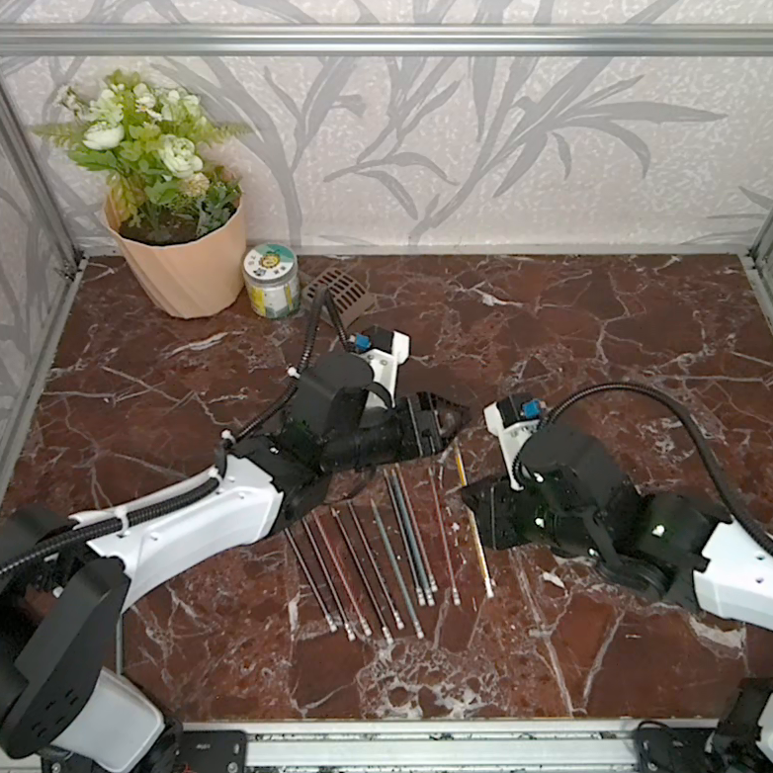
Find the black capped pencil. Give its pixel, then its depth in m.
(363, 574), 0.880 m
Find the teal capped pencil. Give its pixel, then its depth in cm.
(386, 537), 91.1 cm
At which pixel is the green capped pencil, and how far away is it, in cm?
(399, 485), 95.3 cm
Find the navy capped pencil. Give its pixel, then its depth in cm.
(420, 597), 86.2 cm
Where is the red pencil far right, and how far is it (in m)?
(437, 494), 0.948 m
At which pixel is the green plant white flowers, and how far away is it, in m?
(164, 183), 0.998 m
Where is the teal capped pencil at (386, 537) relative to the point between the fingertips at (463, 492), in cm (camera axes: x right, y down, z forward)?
-8.5, 8.2, 10.8
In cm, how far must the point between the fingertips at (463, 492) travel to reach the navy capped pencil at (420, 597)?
15.7
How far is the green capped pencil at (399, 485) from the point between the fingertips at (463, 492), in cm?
16.6
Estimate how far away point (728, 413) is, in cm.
103.4
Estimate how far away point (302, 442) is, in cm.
67.6
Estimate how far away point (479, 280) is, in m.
1.196
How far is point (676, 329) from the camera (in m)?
1.139
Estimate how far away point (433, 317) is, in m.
1.143
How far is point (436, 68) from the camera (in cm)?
102.5
